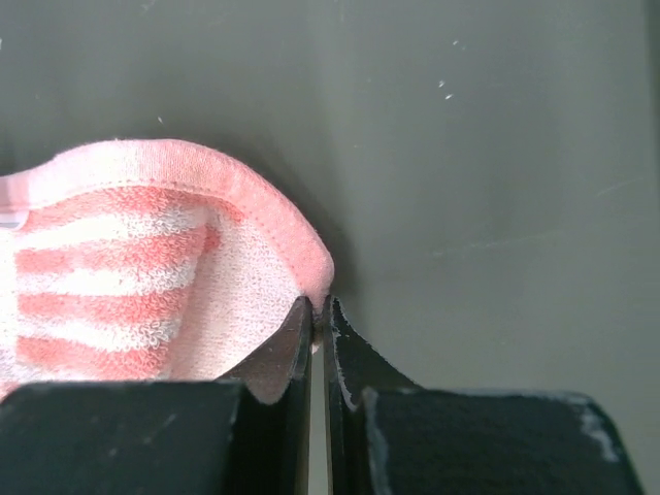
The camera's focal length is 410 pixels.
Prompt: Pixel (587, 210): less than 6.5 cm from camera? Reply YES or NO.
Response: NO

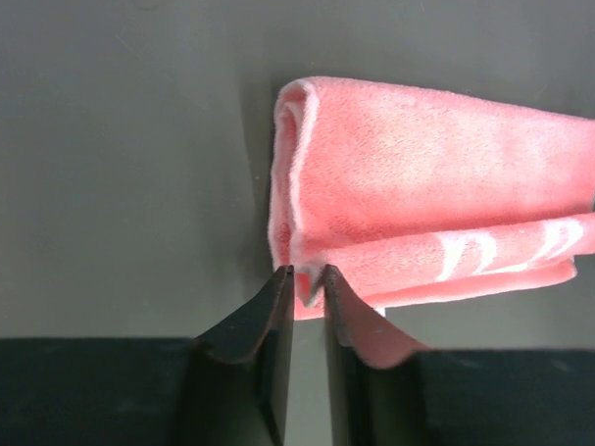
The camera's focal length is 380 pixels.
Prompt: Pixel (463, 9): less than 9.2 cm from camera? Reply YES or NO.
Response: NO

